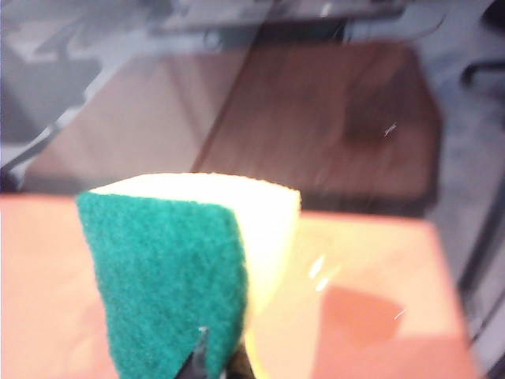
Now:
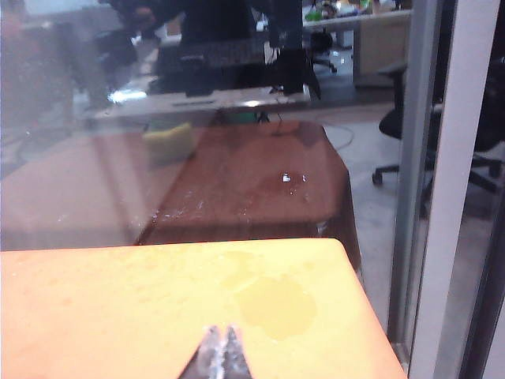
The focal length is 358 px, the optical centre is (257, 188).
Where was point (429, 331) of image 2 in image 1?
out of view
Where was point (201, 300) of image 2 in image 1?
[286, 287]
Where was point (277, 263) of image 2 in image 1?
[361, 251]
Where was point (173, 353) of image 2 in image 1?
[263, 342]
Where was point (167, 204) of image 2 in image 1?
[246, 157]
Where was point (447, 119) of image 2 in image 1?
out of view
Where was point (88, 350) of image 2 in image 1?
hidden
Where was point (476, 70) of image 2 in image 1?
out of view
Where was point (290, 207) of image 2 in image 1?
[377, 174]
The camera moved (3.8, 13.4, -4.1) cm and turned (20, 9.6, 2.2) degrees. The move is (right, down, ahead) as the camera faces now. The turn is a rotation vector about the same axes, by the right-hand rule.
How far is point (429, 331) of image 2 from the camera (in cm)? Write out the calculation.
In image 1: out of view, so can't triangulate
Depth ≈ 49.8 cm
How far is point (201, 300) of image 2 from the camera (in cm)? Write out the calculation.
In image 1: (286, 287)
Lens distortion: small
With the camera's turn undone = (286, 287) rotated by (-20, -9.6, -2.2) degrees = (232, 443)
Disparity in y = 443 − 300 = 143 px
Pixels from centre = 443 − 188 = 255 px
Depth = (focal length × move down − pixels from centre × move ahead) ÷ disparity = (358 × 13.4 − 255 × (-4.1)) ÷ 143 = (4797.2 − (-1045.5)) ÷ 143 = 5842.7 ÷ 143 = 40.9 cm
